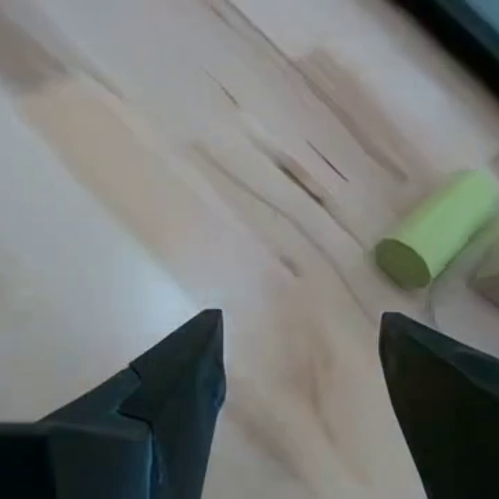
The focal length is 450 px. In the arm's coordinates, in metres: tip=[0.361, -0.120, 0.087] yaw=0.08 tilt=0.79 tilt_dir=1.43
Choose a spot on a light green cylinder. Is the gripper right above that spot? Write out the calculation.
Light green cylinder: at (416, 251)
Going straight down, the gripper lands at: (244, 377)
Gap right in the picture ≈ 0.070 m
Gap up in the picture ≈ 0.053 m
Picture right, in the arm's axes = (cos(yaw), sin(yaw)) = (cos(0.08), sin(0.08)) = (0.997, 0.080)
Picture up, in the arm's axes = (-sin(yaw), cos(yaw)) = (-0.080, 0.997)
Move = gap right × picture right + gap up × picture up = 0.070 × (0.997, 0.080) + 0.053 × (-0.080, 0.997) = (0.066, 0.058) m
Target = tip + move = (0.361, -0.120) + (0.066, 0.058) = (0.427, -0.062) m
Length of the move = √(0.066² + 0.058²) = 0.088 m
Lined up (within 0.02 m)? 0.088 ≥ 0.02, so no
